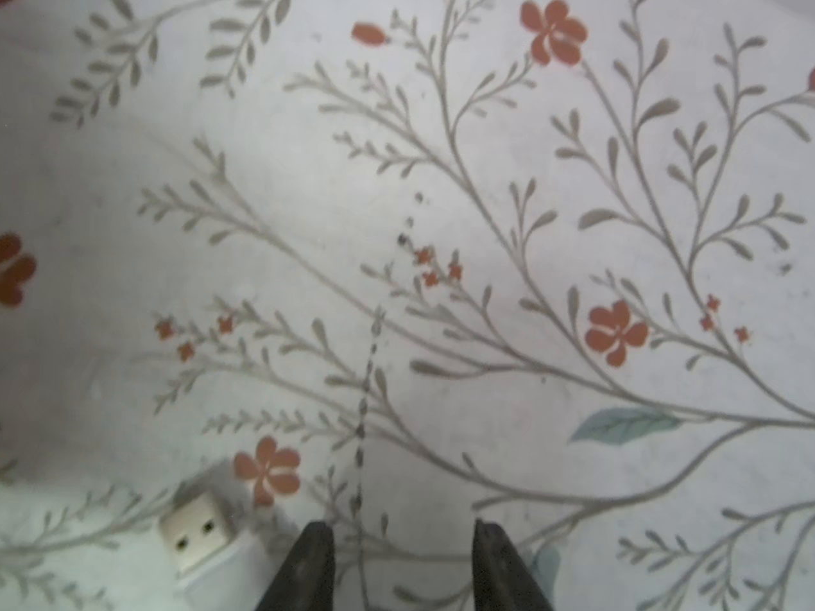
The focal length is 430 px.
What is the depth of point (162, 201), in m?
0.102
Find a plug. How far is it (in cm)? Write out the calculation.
Pixel: (197, 531)
Edges: (167, 549), (223, 515)
Apparent size = sqrt((223 - 167)^2 + (549 - 515)^2) = 66 px
True size: about 1.4 cm
Distance = focal length * true size / apparent size = 430 * 1.4 / 66 = 9.1 cm
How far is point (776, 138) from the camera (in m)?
0.120
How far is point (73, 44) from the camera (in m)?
0.103
